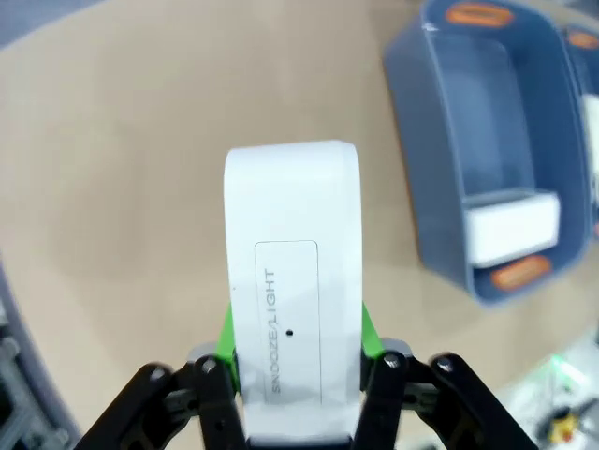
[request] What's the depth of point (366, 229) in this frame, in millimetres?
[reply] ~328 millimetres.
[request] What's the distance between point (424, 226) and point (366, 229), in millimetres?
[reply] ~57 millimetres.
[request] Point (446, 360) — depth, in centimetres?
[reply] ~10.2 centimetres.
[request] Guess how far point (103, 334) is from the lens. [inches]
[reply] ~11.6 inches.
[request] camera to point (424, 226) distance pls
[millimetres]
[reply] ~314 millimetres.
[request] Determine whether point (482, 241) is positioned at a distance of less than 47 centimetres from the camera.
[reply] Yes.
